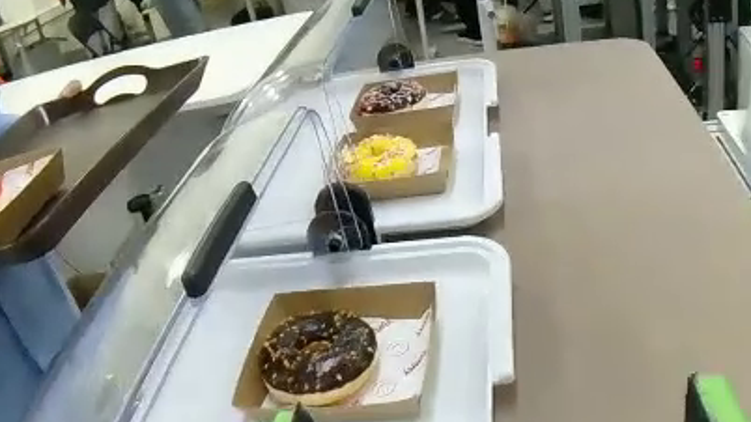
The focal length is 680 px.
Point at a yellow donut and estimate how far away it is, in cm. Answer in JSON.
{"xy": [380, 157], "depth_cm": 75.6}
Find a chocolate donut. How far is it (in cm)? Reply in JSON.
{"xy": [318, 357], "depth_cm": 49.3}
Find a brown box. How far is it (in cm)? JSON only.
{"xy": [400, 310], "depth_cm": 55.4}
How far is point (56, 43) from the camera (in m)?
4.680
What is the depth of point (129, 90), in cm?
86.0
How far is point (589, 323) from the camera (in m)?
0.529
